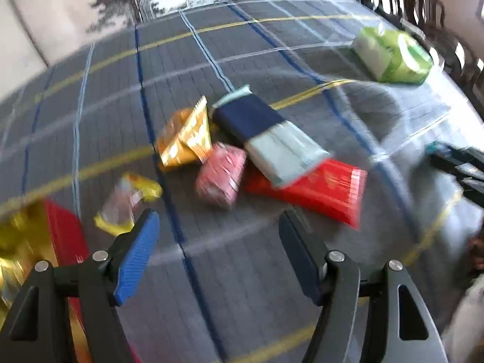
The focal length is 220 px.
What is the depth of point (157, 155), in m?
0.216
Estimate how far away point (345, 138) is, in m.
0.206
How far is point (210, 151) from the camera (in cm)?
18.6
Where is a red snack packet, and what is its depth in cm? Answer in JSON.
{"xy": [218, 178], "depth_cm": 17.5}
